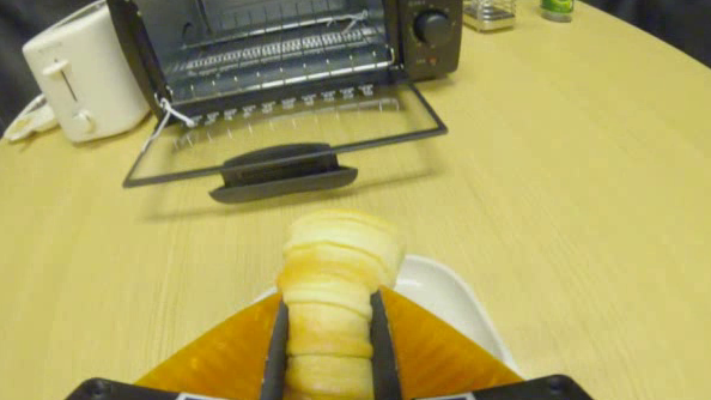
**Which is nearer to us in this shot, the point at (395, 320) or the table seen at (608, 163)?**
the point at (395, 320)

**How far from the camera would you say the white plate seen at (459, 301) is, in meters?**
0.218 meters from the camera.

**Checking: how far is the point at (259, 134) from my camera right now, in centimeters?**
The depth is 37.0 centimeters.

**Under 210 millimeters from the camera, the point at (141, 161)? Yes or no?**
No.

